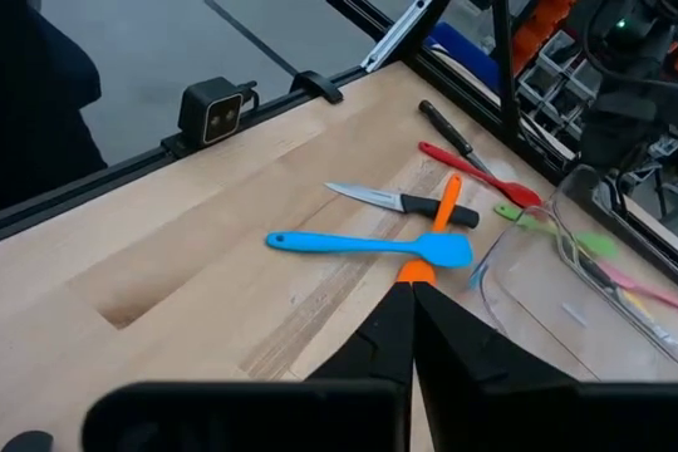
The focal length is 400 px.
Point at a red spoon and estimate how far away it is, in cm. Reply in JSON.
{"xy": [525, 199], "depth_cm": 59.1}
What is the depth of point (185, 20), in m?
1.97
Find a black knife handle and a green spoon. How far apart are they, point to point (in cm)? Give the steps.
Black knife handle: at (427, 108), depth ≈ 60.6 cm
Green spoon: at (598, 244), depth ≈ 61.6 cm
Gap in the image plane ≈ 33.6 cm
Depth gap = 61.6 − 60.6 = 1.0 cm
Total distance = √(gap in the image plane² + depth gap²) = √(33.6² + 1.0²) = 33.6 cm
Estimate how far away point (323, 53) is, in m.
2.32
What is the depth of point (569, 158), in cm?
72.2
